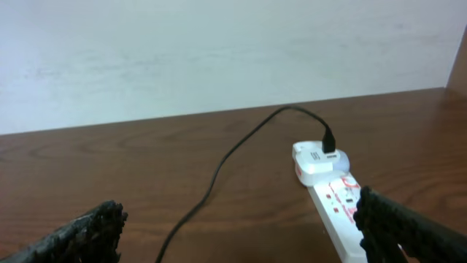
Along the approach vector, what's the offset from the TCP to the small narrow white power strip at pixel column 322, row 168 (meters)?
0.191

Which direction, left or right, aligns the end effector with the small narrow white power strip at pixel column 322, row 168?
right

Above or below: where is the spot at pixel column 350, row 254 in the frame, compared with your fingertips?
below

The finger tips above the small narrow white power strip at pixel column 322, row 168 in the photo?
no

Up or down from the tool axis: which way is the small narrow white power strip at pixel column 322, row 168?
down

